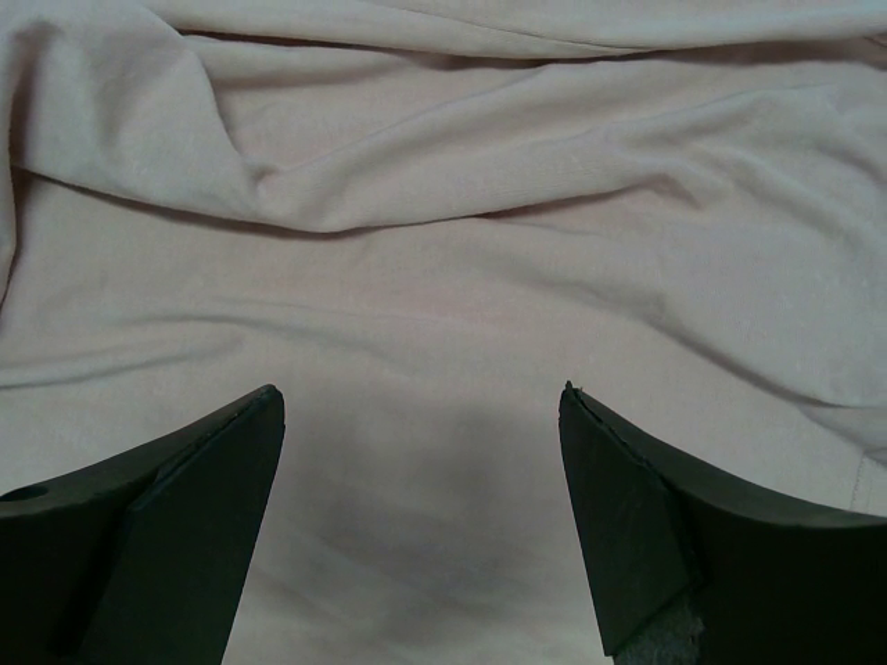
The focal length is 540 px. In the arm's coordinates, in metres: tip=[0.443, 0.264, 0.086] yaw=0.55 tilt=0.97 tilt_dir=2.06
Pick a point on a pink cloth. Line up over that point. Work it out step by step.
Pink cloth: pixel (410, 214)
Spot straight below the gripper: (414, 396)
Gap right in the picture ≈ -0.002 m
Gap up in the picture ≈ 0.073 m
Picture right, in the arm's axes = (cos(yaw), sin(yaw)) = (cos(0.55), sin(0.55)) = (0.853, 0.523)
Picture up, in the arm's axes = (-sin(yaw), cos(yaw)) = (-0.523, 0.853)
Move = gap right × picture right + gap up × picture up = -0.002 × (0.853, 0.523) + 0.073 × (-0.523, 0.853) = (-0.040, 0.061) m
New position = tip + move = (0.443, 0.264) + (-0.040, 0.061) = (0.403, 0.325) m
Distance to move = √((-0.040)² + 0.061²) = 0.073 m
Lined up already (within 0.02 m)? 0.073 ≥ 0.02, so no
